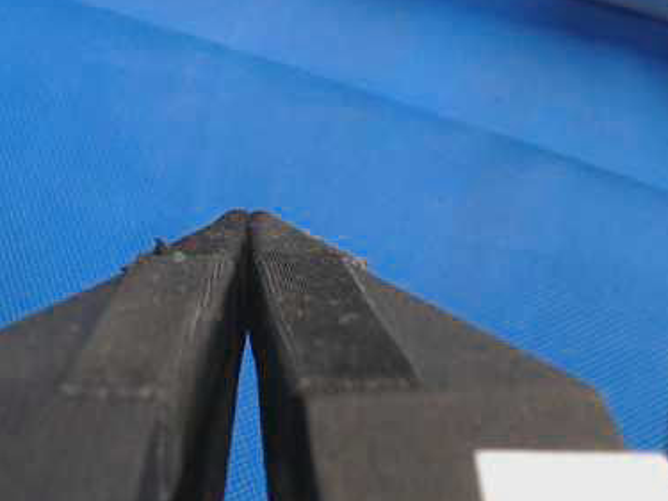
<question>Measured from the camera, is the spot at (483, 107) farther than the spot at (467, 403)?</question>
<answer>yes</answer>
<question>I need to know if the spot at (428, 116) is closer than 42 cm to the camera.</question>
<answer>yes</answer>
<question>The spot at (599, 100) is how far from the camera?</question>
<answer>approx. 28.6 cm</answer>
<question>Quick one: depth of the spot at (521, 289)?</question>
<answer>approx. 25.2 cm</answer>
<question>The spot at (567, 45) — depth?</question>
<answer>approx. 29.6 cm</answer>
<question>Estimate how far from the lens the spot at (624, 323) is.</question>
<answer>approx. 24.9 cm</answer>
